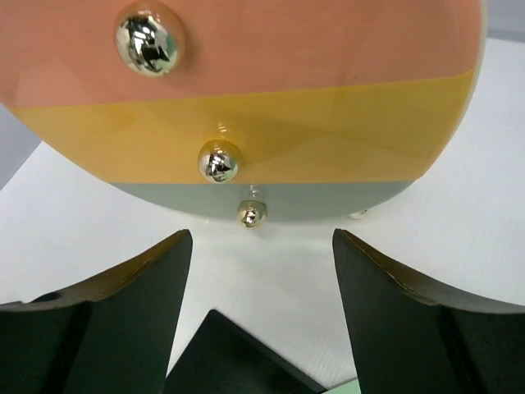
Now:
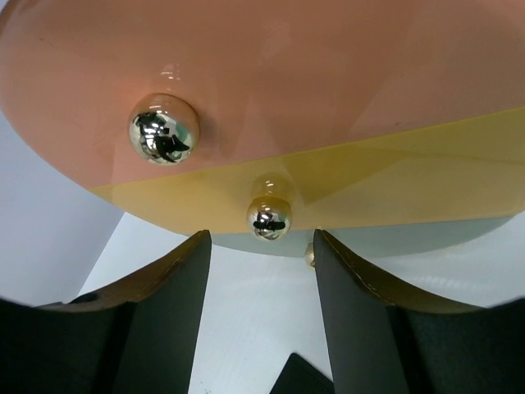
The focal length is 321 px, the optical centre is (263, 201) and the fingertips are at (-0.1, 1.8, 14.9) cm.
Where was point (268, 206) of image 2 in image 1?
[221, 149]
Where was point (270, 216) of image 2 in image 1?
[222, 158]
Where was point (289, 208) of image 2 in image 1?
[239, 154]
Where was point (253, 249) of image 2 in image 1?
[178, 206]
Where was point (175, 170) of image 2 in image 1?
[131, 94]
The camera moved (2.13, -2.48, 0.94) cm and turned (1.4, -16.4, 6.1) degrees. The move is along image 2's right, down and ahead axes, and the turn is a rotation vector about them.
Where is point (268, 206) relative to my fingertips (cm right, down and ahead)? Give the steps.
Same point in image 1: (221, 149)
Lens distortion: small
Corrected for the turn = (221, 149) rotated by (-1.4, 16.4, -6.1) degrees = (308, 157)
Disparity in y = 157 - 206 = -49 px
Pixels from centre = 157 - 201 = -44 px
Depth = (focal length × move down - pixels from centre × move ahead) / disparity = (321 × (-2.48) - (-44) × 0.94) / (-49) = (-796.08 - (-41.36)) / (-49) = -754.72 / (-49) = 15.4 cm
Right of the camera = (x - centre x) × depth / focal length = (268 - 263) × 15.4 / 321 = 0.2 cm
Down from the camera = (y - centre y) × depth / focal length = (206 - 201) × 15.4 / 321 = 0.2 cm
Offset = (right, down, depth) - fingertips = (0.2, 0.2, 15.4) - (-0.1, 1.8, 14.9) = (0.3, -1.6, 0.5) cm
Would the fingertips close on that exact spot? maybe
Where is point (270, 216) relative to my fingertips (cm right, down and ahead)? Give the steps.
Same point in image 1: (222, 158)
Lens distortion: small
Corrected for the turn = (222, 158) rotated by (-1.4, 16.4, -6.1) degrees = (310, 166)
Disparity in y = 166 - 216 = -50 px
Pixels from centre = 166 - 201 = -35 px
Depth = (focal length × move down - pixels from centre × move ahead) / disparity = (321 × (-2.48) - (-35) × 0.94) / (-50) = (-796.08 - (-32.9)) / (-50) = -763.18 / (-50) = 15.3 cm
Right of the camera = (x - centre x) × depth / focal length = (270 - 263) × 15.3 / 321 = 0.3 cm
Down from the camera = (y - centre y) × depth / focal length = (216 - 201) × 15.3 / 321 = 0.7 cm
Offset = (right, down, depth) - fingertips = (0.3, 0.7, 15.3) - (-0.1, 1.8, 14.9) = (0.4, -1.1, 0.4) cm
Would the fingertips close on that exact spot? maybe
